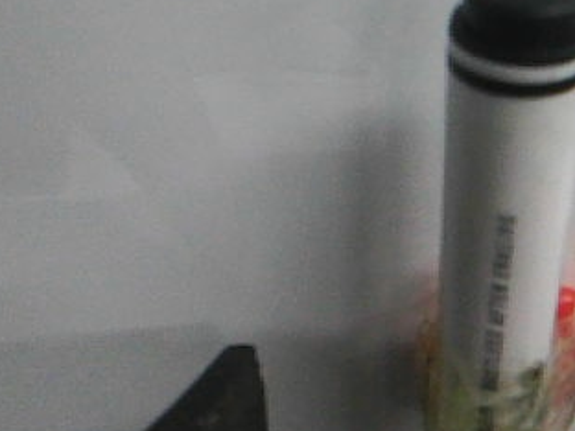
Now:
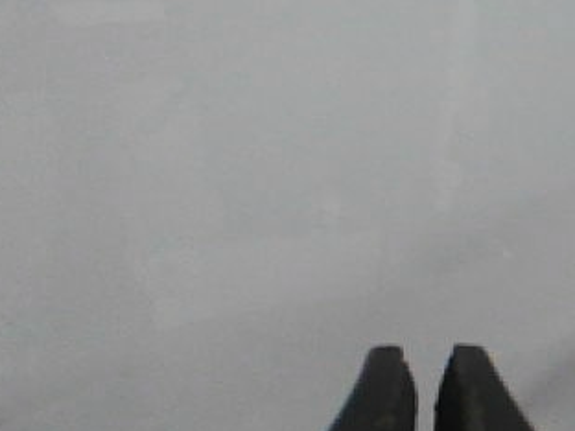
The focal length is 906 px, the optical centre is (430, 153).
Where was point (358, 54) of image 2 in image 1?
out of view
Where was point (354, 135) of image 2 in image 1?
out of view
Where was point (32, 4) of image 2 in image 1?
out of view
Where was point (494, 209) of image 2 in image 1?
out of view
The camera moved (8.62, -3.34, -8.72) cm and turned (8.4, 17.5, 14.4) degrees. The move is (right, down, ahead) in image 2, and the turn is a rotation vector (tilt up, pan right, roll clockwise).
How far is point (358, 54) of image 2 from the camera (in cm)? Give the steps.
Match in image 1: out of view, so can't triangulate
Depth by eye ≈ 23.8 cm
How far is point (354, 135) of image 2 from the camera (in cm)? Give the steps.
Match in image 1: out of view, so can't triangulate
Depth by eye ≈ 24.7 cm
